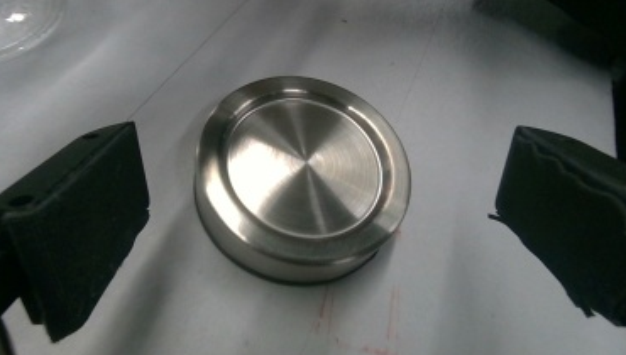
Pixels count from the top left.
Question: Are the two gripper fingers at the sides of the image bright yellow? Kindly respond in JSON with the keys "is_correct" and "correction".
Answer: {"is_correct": false, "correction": "The two gripper fingers are dark, nearly black, rather than bright yellow."}

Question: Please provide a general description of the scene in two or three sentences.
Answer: A round, brushed-metal object resembling a lid rests on a pale surface between two dark gripper fingers. Part of a clear, transparent item is visible in the upper left corner, and dark shapes appear along the upper right edge.

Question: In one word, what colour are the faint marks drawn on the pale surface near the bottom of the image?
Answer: Red

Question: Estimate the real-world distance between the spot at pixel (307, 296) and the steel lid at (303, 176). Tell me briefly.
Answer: ~1.5 inches

